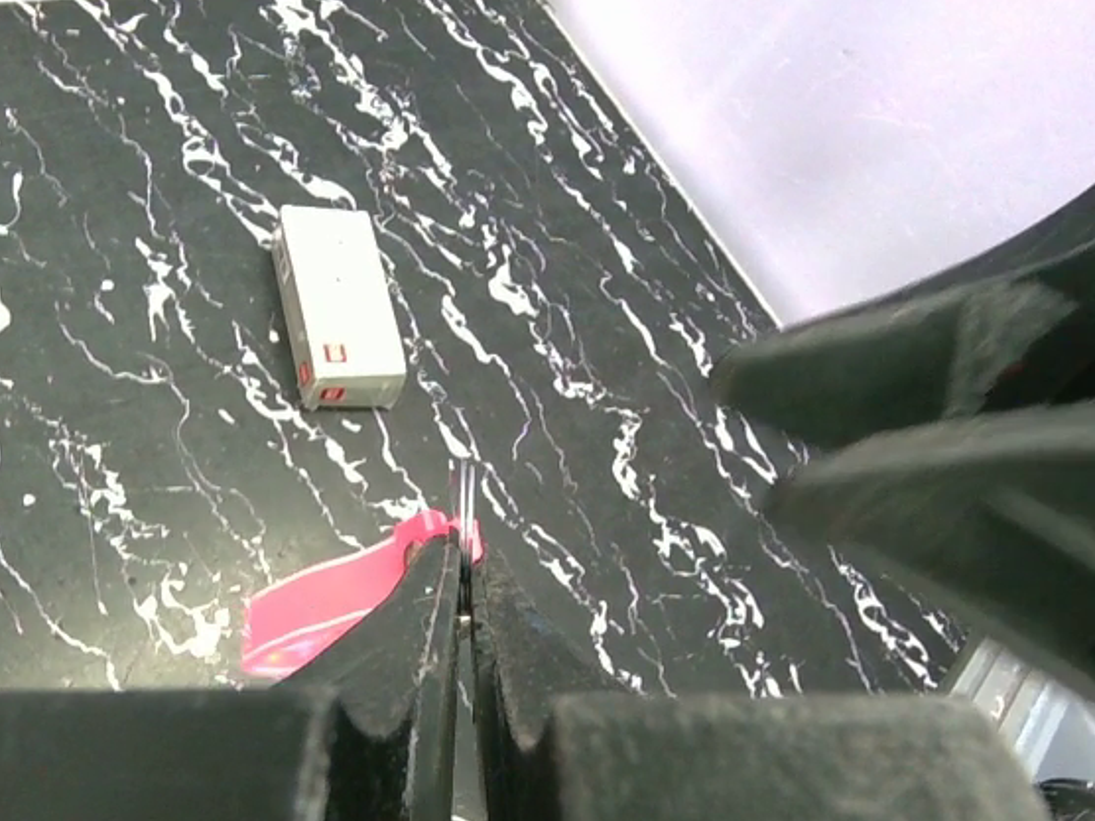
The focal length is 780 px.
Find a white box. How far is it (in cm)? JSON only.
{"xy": [333, 284], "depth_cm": 43.2}
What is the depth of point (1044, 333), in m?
0.166
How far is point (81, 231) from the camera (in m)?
0.417
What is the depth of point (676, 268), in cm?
62.9
